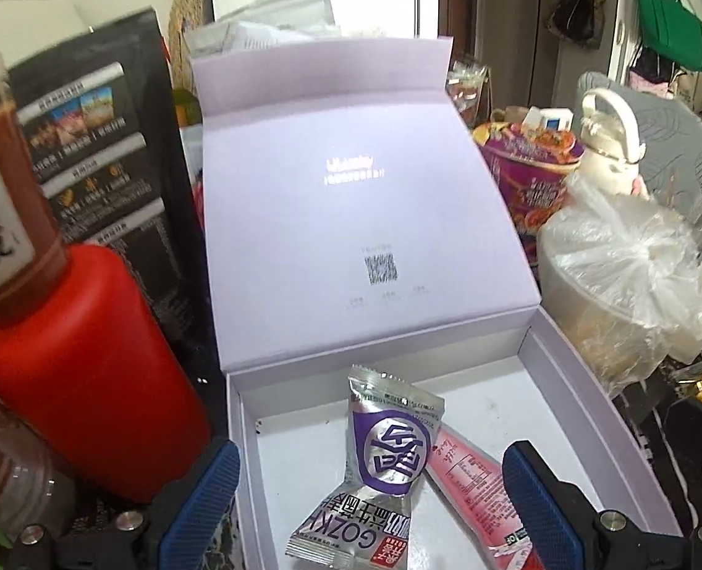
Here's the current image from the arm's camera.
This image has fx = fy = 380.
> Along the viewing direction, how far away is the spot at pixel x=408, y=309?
~9.4 inches
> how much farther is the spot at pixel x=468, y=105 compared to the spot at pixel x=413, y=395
~16.2 inches
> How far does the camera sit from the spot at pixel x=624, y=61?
~47.0 inches
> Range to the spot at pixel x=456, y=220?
~10.5 inches
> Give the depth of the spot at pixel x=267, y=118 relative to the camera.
~11.5 inches
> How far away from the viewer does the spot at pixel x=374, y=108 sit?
~12.0 inches
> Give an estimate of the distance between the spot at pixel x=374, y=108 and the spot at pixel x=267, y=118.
~3.6 inches
